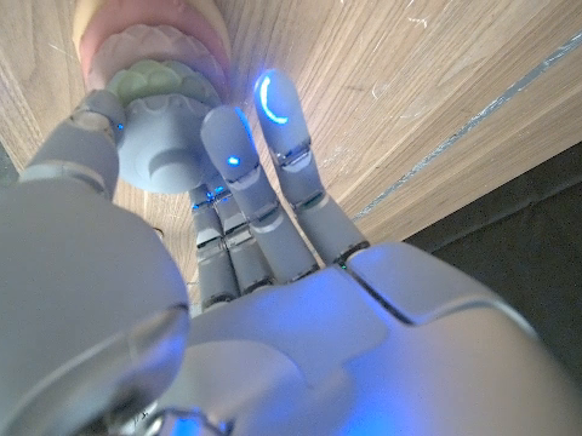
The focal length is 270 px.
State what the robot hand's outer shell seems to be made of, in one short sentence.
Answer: It seems to be made of smooth grey plastic.
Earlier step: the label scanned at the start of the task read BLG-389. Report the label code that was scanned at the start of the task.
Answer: BLG-389
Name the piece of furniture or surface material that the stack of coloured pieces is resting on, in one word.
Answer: Wood
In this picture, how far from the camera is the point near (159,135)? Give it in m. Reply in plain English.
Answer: The camera is 0.115 m from the point near (159,135).
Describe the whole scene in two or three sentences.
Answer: A grey robotic hand with glowing blue lights on its fingers reaches towards a stack of scalloped, pastel-coloured pieces. The stack sits on a scuffed surface with a wood-grain look, which has a shiny silvery strip running across it. A dark area is visible beyond the edge on the right.
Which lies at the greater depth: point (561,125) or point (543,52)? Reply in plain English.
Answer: Point (561,125) is the farther one.
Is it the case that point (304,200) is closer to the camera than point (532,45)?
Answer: yes
